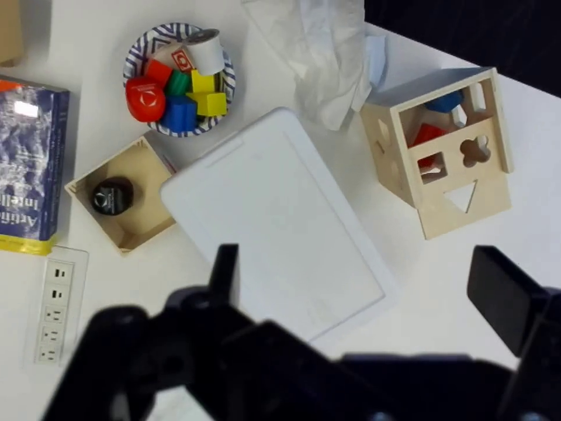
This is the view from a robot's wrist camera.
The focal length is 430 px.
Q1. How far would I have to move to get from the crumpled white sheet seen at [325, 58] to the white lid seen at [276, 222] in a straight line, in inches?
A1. 9.7 inches.

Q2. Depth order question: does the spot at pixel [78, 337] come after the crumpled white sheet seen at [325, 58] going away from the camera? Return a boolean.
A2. True

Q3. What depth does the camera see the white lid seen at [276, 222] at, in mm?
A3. 573 millimetres.

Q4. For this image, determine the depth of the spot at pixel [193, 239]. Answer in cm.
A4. 56.4 centimetres.

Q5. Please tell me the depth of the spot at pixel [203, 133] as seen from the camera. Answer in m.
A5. 0.644 metres.

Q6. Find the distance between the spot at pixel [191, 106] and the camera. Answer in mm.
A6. 580 millimetres.

